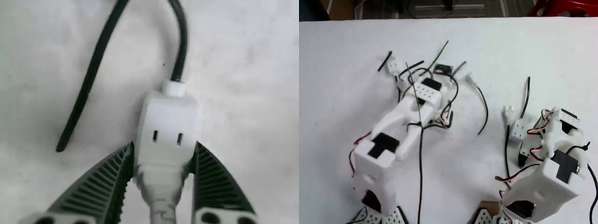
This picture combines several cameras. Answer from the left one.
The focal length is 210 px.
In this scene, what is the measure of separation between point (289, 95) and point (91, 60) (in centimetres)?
10.5

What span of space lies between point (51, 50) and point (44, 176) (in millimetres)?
81

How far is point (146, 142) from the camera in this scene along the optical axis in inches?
3.96

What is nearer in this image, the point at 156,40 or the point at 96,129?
the point at 156,40

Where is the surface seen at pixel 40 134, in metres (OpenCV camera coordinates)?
(-0.063, 0.013, 0.123)

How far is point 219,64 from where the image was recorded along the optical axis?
0.349ft

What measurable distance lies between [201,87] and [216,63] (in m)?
0.014

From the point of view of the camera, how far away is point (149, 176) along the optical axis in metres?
0.097

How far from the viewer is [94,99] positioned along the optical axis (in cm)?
11.4

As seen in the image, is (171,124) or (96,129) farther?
(96,129)

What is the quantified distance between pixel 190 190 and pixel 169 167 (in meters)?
0.050

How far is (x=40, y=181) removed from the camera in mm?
138

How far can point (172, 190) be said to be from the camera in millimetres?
93

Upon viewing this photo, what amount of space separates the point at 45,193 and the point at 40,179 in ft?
0.040

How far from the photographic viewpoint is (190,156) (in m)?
0.102

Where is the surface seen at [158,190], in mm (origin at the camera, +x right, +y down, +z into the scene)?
(4, 34, 92)

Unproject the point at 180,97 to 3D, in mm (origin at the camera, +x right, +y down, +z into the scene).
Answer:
(15, -8, 102)

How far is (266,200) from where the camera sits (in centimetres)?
14.5

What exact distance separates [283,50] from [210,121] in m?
0.049

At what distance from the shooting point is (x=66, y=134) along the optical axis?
0.120 m

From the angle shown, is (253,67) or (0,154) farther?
(0,154)
